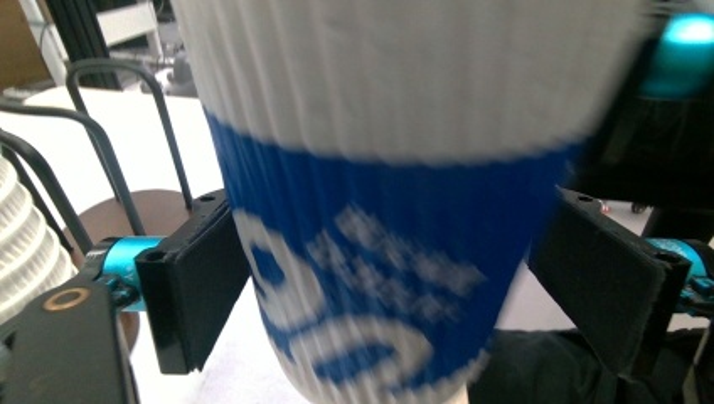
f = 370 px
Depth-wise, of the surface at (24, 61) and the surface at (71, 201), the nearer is the surface at (71, 201).
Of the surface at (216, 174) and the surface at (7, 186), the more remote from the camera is the surface at (216, 174).
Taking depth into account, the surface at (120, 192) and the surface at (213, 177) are 156 millimetres apart.
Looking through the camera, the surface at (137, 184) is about 362 millimetres away.
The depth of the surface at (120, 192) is 222 millimetres.
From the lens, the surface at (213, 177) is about 377 millimetres away.
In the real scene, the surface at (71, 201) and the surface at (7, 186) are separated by 206 millimetres, point to point.
